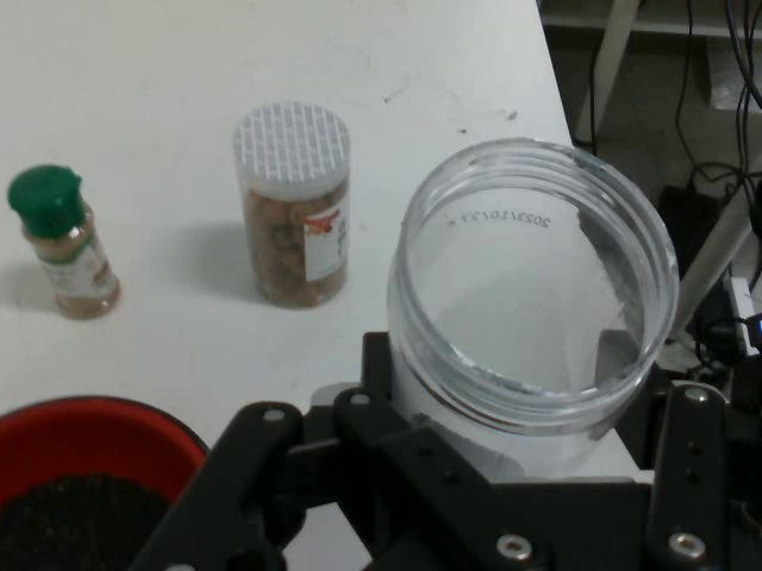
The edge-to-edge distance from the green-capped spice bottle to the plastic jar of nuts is 0.082m.
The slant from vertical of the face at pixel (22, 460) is 16°.
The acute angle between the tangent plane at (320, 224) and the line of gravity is 1°.
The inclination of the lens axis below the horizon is 53°.
